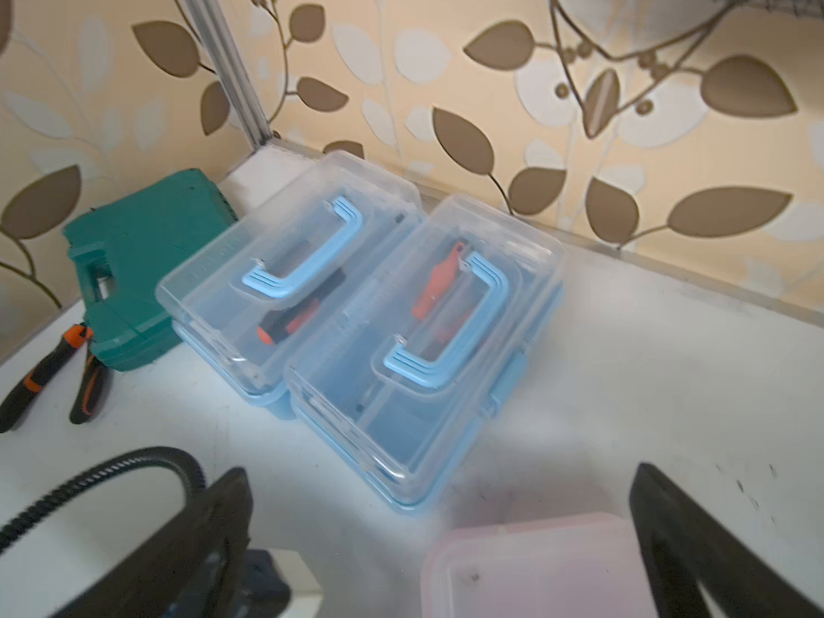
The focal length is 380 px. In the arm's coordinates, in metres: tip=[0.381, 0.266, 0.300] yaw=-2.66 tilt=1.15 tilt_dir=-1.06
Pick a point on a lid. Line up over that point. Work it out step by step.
Lid: pixel (391, 379)
Going straight down, the gripper lands at: (447, 576)
Gap right in the picture: about -0.041 m
Gap up in the picture: about 0.116 m
Picture right, in the arm's axes = (cos(yaw), sin(yaw)) = (cos(-2.66), sin(-2.66)) = (-0.886, -0.463)
Picture up, in the arm's axes = (-sin(yaw), cos(yaw)) = (0.463, -0.886)
Move = gap right * picture right + gap up * picture up = -0.041 * (-0.886, -0.463) + 0.116 * (0.463, -0.886) = (0.090, -0.084) m
Goal = tip + move = (0.381, 0.266) + (0.090, -0.084) = (0.471, 0.182) m
Length of the move = sqrt(0.090^2 + (-0.084)^2) = 0.123 m
Lined up already (within 0.02 m)? 0.123 >= 0.02, so no
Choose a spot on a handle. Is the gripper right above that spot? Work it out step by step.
Handle: pixel (275, 286)
Going straight down, the gripper lands at: (447, 576)
Gap right in the picture: about -0.158 m
Gap up in the picture: about 0.202 m
Picture right, in the arm's axes = (cos(yaw), sin(yaw)) = (cos(-2.66), sin(-2.66)) = (-0.886, -0.463)
Picture up, in the arm's axes = (-sin(yaw), cos(yaw)) = (0.463, -0.886)
Move = gap right * picture right + gap up * picture up = -0.158 * (-0.886, -0.463) + 0.202 * (0.463, -0.886) = (0.234, -0.106) m
Goal = tip + move = (0.381, 0.266) + (0.234, -0.106) = (0.615, 0.160) m
Length of the move = sqrt(0.234^2 + (-0.106)^2) = 0.257 m
Lined up (within 0.02 m)? 0.257 >= 0.02, so no
